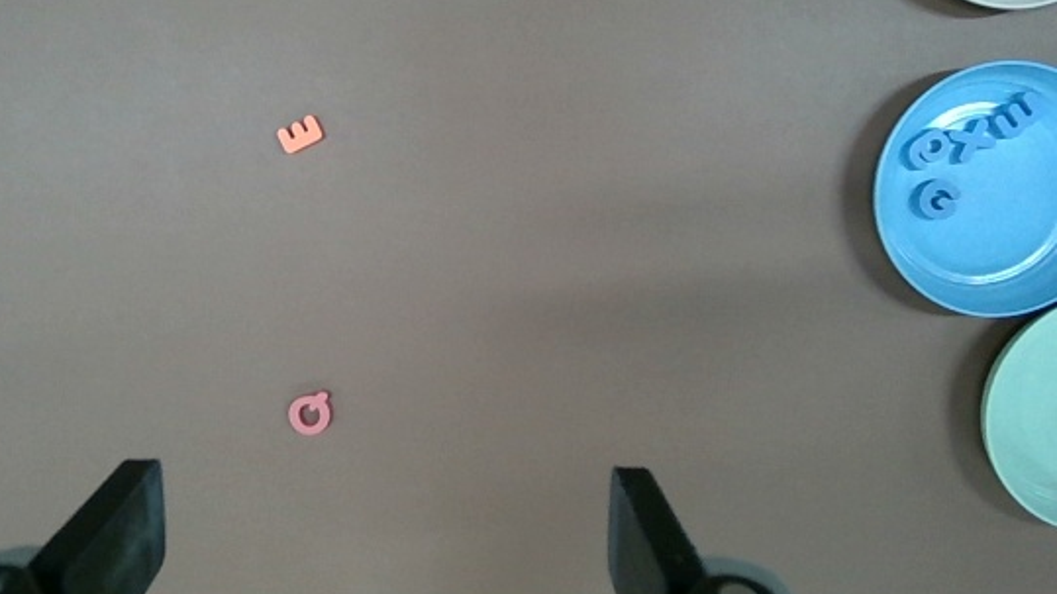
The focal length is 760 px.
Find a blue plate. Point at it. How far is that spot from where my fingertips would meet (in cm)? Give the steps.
Where the fingertips would meet: at (387, 503), depth ≈ 16.4 cm
Blue plate: at (967, 163), depth ≈ 59.9 cm
Forward = object depth - fingertip depth = 59.9 - 16.4 = 43.5 cm
Right of the fingertips ≈ 43.4 cm
Down from the fingertips ≈ -10.4 cm
Straight-line distance = sqrt(forward^2 + right^2 + down^2) = sqrt(43.5^2 + 43.4^2 + (-10.4)^2) = 62.3 cm
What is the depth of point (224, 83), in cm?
59.7
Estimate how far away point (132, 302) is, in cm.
61.3
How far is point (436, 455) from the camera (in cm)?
62.4
